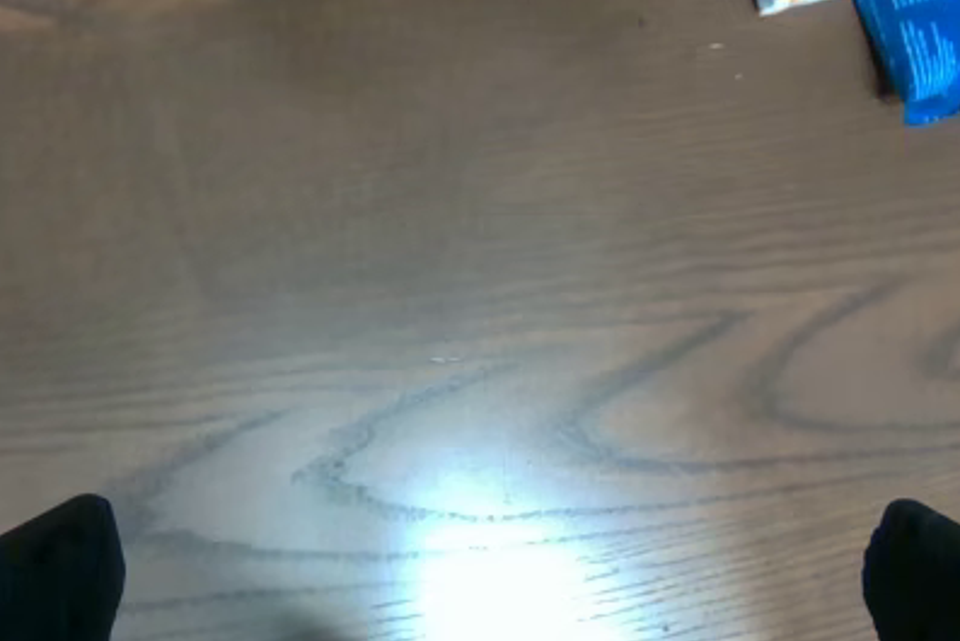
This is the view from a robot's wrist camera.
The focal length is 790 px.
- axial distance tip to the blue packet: 31 cm.
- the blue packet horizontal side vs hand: Right.
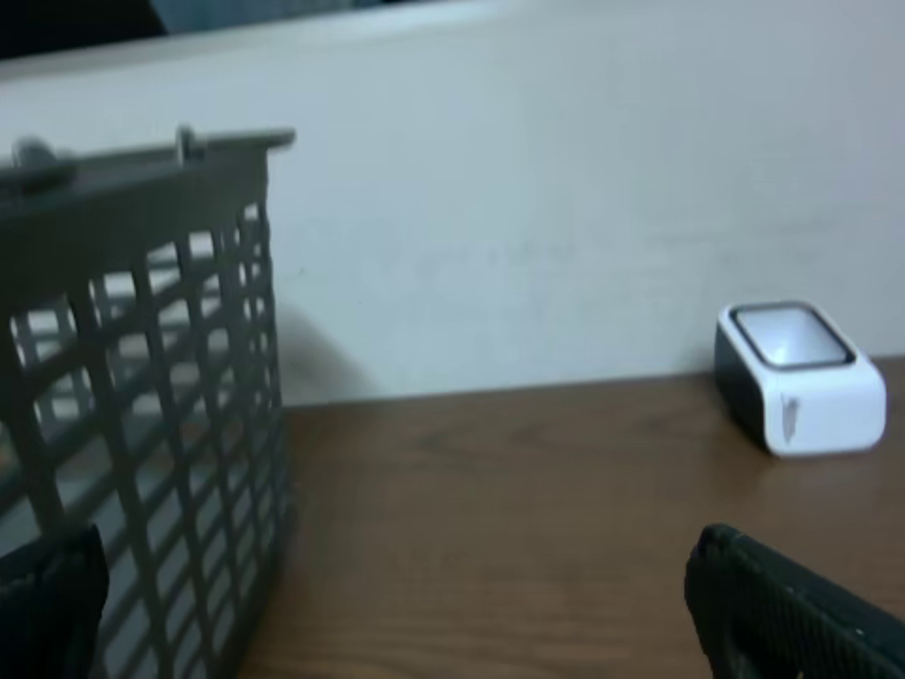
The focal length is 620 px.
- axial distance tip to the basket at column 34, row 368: 8 cm.
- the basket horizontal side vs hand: Left.
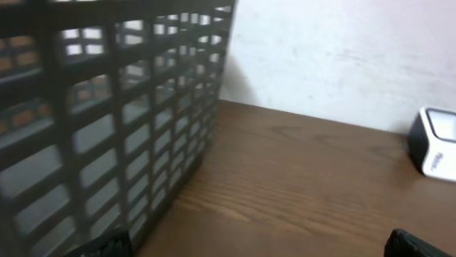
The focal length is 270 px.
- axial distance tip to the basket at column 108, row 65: 7 cm.
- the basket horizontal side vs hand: Left.
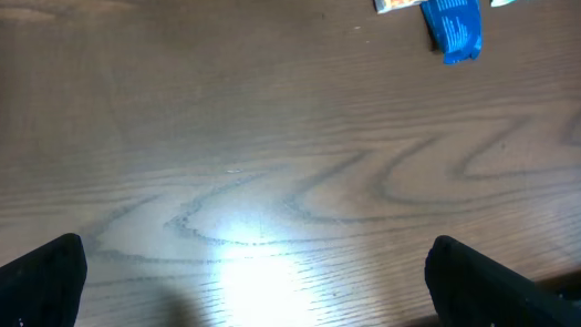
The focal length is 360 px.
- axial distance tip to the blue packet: 30 cm.
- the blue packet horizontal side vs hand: Right.
